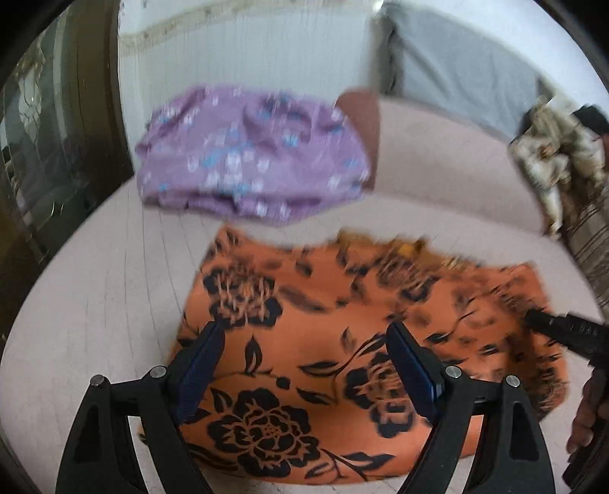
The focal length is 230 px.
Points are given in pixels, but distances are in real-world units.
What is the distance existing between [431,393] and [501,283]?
11.11 inches

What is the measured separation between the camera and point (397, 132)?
0.41 m

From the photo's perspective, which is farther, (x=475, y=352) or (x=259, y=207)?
(x=259, y=207)

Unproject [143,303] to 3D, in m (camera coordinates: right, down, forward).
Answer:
(-0.179, 0.047, 0.213)

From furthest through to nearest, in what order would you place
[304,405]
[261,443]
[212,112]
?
[212,112] → [304,405] → [261,443]

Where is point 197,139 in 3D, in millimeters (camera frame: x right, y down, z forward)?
(-213, -244, 388)

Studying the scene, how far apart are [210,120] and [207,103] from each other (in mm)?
78

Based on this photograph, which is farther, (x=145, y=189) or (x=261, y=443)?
(x=145, y=189)

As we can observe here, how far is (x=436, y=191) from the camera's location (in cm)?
44.0

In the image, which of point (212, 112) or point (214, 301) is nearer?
point (214, 301)

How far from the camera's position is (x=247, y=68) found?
527 mm

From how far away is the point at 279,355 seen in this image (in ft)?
0.55

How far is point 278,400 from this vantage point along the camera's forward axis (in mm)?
143

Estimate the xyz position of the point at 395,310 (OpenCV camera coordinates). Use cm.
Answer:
(8.3, 4.5, 20.0)

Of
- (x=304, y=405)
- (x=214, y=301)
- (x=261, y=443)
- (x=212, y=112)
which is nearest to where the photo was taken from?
(x=261, y=443)

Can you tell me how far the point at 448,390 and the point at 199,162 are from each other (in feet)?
1.22

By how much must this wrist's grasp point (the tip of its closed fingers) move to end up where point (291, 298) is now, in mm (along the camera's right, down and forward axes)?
(-11, -2, 70)

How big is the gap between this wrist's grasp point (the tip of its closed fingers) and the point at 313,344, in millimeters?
54

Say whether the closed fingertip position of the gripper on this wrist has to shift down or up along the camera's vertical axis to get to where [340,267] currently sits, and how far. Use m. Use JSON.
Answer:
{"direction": "up", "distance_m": 0.028}

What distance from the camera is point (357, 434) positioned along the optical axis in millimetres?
120

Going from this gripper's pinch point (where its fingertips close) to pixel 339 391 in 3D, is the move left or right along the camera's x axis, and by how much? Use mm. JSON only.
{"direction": "right", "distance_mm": 25}

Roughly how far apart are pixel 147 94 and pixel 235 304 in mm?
944

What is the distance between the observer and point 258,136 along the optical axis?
14.04 inches

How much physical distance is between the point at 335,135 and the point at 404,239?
26.2 centimetres

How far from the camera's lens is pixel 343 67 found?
0.51 meters

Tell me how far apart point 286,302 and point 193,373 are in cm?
12.7

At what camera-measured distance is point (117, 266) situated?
0.812ft
